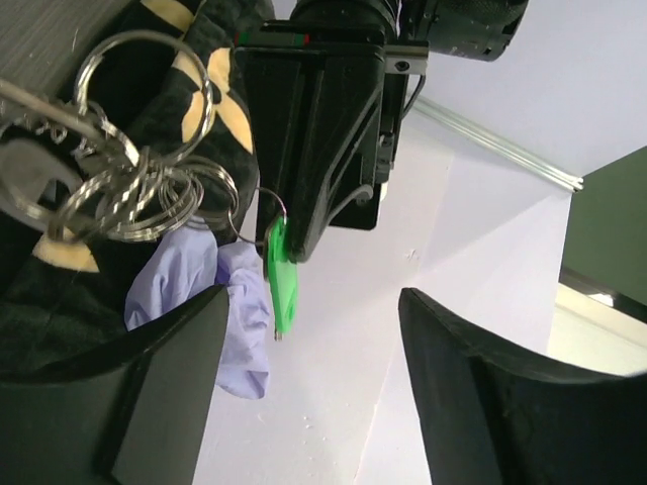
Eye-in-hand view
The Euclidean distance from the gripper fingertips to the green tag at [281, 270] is 2.4 centimeters.
